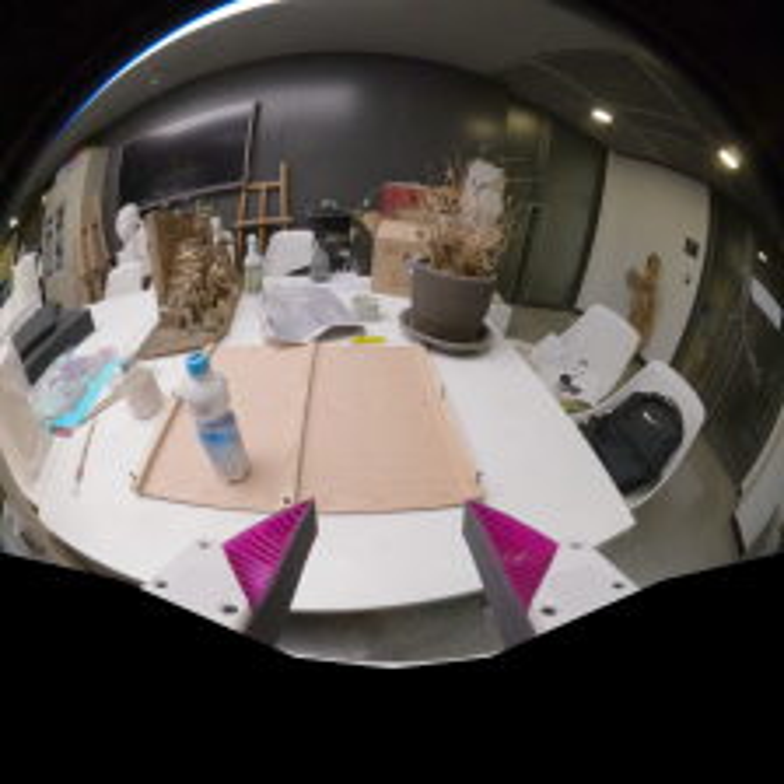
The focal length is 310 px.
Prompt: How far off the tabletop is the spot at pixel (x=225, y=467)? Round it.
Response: approximately 0.05 m

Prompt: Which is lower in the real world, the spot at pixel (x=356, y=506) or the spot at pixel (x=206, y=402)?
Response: the spot at pixel (x=356, y=506)

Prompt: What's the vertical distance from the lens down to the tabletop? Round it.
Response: approximately 0.40 m

